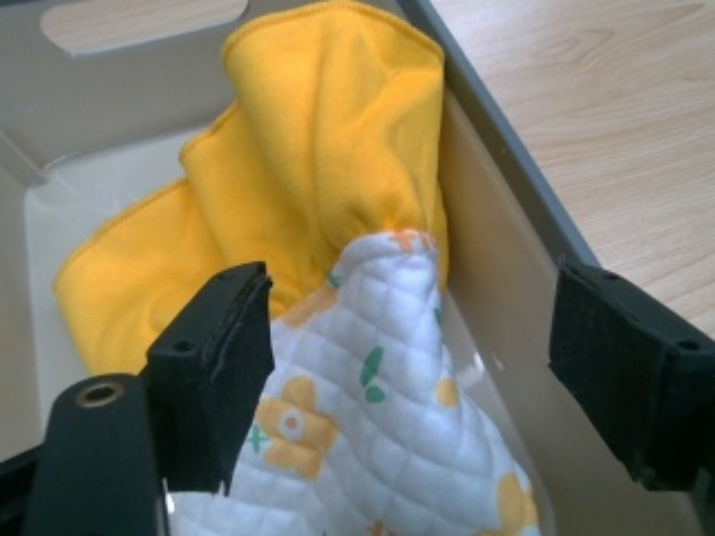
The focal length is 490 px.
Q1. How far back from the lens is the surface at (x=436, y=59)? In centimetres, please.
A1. 15.7 centimetres

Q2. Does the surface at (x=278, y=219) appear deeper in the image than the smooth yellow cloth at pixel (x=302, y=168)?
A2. yes

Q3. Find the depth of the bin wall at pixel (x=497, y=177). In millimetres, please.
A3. 153 millimetres

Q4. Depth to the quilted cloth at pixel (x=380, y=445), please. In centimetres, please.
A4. 12.0 centimetres

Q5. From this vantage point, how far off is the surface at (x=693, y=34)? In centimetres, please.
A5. 29.8 centimetres

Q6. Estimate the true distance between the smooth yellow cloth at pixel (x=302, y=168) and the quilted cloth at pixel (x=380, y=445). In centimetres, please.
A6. 7.7 centimetres

